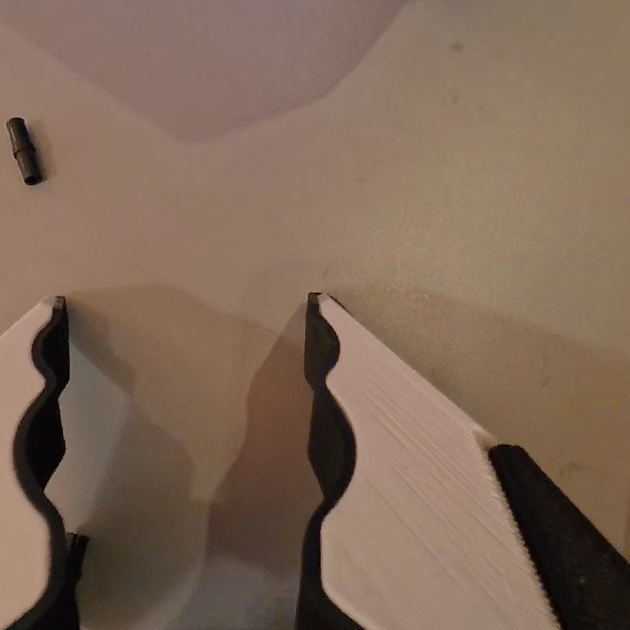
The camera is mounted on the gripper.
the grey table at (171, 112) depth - 168 millimeters.
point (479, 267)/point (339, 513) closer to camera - Point (339, 513).
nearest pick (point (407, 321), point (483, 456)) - Point (483, 456).
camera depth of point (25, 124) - 155 millimeters.
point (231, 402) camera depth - 149 millimeters.
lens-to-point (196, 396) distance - 147 millimeters.
